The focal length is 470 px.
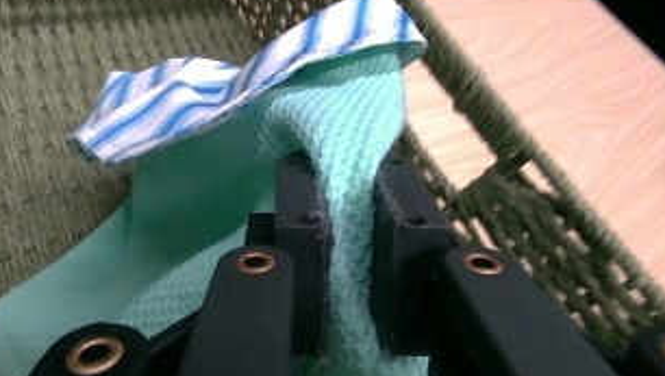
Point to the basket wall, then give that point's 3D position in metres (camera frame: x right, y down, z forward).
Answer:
(490, 148), at (0.063, -0.016, 0.194)

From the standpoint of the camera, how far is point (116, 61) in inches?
10.26

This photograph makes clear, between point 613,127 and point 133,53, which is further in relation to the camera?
point 613,127

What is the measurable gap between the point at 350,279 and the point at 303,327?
13 millimetres

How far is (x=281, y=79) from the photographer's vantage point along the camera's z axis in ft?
0.378

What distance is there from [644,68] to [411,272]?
63.7cm

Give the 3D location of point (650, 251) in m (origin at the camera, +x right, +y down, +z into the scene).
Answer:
(0.248, 0.049, 0.390)

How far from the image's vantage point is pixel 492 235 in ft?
0.681

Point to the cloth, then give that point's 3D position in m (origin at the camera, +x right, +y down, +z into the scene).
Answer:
(348, 148), at (0.003, -0.008, 0.102)

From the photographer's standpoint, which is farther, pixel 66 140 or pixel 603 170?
pixel 603 170

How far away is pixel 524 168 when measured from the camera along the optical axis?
0.194m

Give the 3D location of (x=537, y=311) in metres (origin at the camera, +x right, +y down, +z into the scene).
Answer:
(0.026, 0.016, 0.064)

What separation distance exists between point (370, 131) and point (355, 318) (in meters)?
0.041

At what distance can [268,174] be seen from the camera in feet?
0.410

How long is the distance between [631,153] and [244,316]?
49.8 centimetres

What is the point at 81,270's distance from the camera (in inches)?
7.14

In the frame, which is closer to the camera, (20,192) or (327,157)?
(327,157)

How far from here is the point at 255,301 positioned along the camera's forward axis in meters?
0.063

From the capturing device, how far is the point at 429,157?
22.6 cm
